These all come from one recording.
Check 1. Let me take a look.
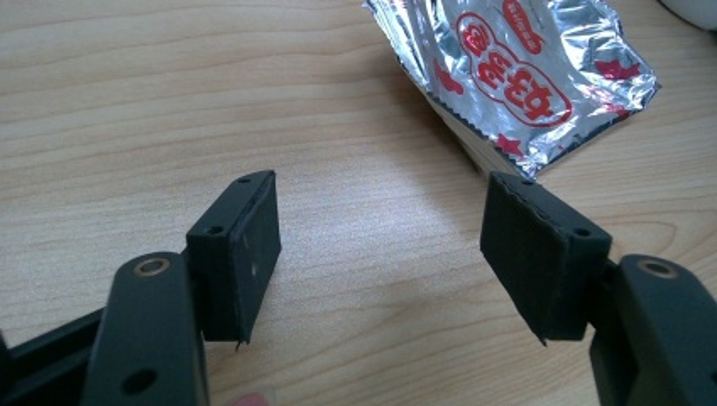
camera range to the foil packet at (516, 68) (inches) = 7
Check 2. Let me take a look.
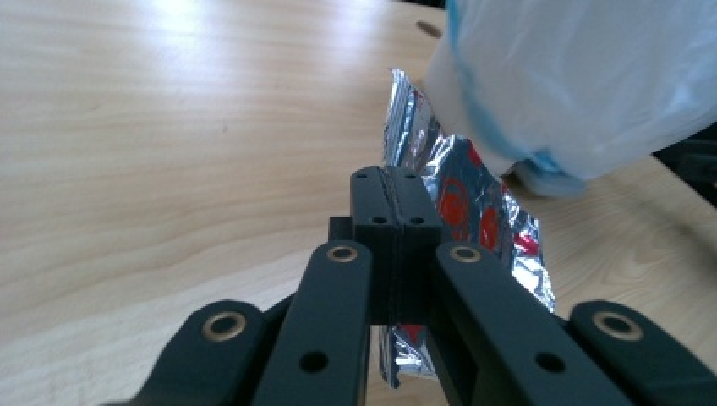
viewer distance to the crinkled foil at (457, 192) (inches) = 6
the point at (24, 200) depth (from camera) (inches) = 7
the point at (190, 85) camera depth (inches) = 11
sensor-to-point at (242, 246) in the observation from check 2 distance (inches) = 8
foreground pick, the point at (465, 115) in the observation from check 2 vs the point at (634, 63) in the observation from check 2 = point at (634, 63) in the observation from check 2
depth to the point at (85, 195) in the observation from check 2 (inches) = 8
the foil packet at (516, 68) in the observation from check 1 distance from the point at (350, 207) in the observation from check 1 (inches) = 4
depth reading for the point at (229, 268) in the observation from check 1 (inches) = 3
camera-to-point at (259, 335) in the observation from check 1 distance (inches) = 4
